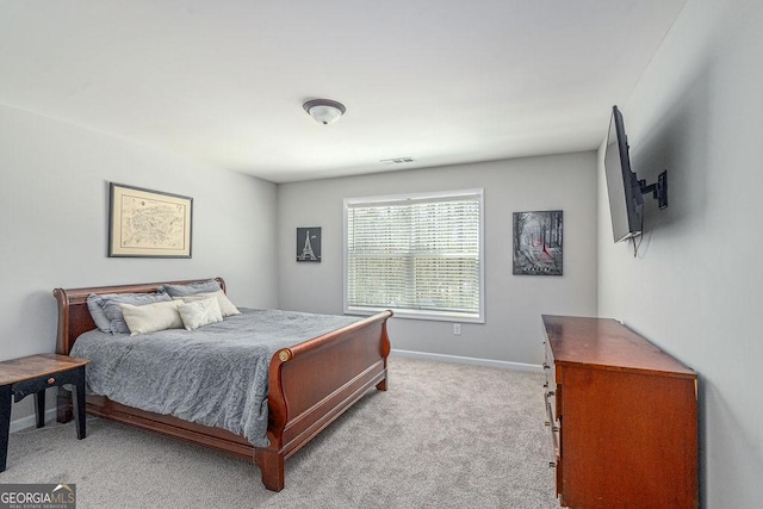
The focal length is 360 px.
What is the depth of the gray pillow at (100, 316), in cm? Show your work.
Edge pixels: (91, 294), (105, 333)
True size ≈ 34.7 cm
Size in the image = √((105 − 91)² + (333 − 294)²) = 41 px
Depth = focal length × true size / size in the image = 360 × 34.7 / 41 = 304.7 cm
